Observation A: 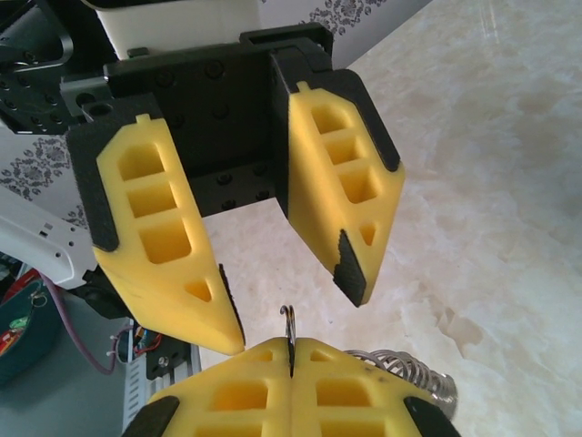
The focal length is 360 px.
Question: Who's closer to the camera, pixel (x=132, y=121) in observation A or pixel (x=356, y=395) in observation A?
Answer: pixel (x=356, y=395) in observation A

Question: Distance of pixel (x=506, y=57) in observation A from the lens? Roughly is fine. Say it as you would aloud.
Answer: forty-seven centimetres

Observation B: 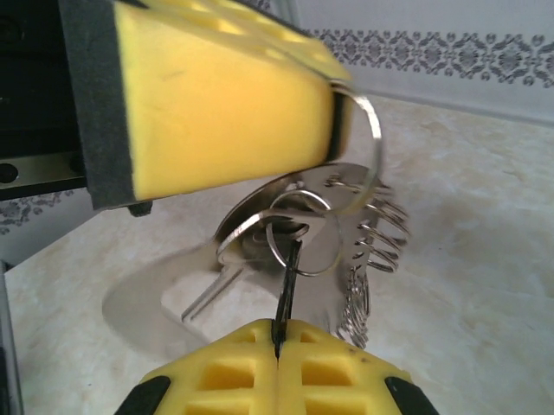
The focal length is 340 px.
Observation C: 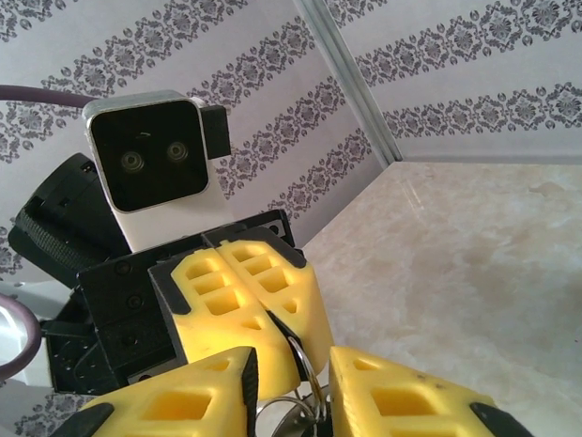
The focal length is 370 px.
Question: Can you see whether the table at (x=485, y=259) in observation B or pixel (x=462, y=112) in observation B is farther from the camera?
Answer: pixel (x=462, y=112) in observation B

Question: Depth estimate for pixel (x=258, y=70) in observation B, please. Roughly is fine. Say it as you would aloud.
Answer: six centimetres

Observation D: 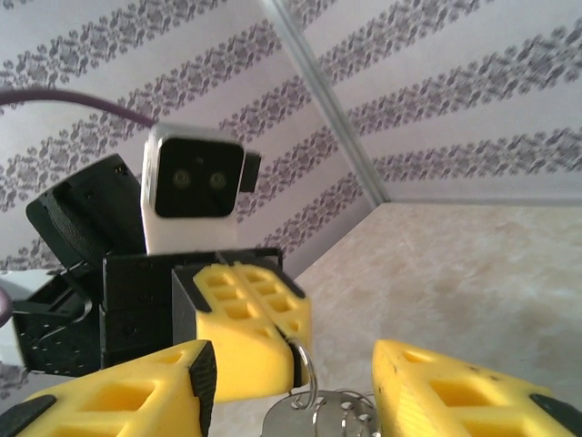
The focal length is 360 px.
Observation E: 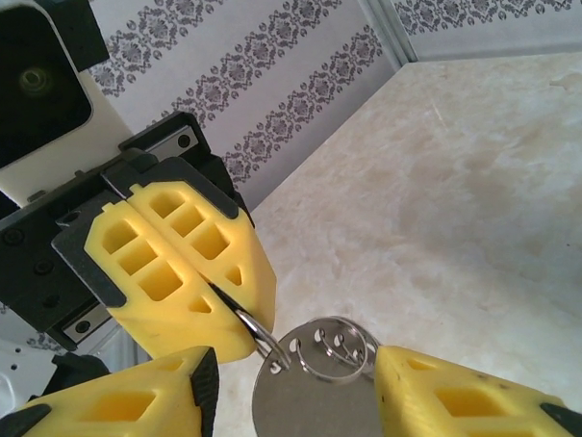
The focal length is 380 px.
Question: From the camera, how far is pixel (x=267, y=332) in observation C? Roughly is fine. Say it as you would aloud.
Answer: ten centimetres

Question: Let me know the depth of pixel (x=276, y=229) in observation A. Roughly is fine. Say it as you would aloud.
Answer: fifty-one centimetres

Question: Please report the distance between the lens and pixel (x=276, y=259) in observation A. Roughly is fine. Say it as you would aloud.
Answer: forty-eight centimetres

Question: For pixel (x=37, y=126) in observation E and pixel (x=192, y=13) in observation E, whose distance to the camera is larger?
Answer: pixel (x=192, y=13) in observation E

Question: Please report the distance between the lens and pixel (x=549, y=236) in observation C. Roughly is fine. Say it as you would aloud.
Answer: forty-five centimetres

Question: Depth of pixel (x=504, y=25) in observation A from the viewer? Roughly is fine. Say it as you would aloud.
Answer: fifty centimetres

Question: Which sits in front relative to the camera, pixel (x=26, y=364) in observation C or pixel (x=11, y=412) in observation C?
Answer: pixel (x=26, y=364) in observation C

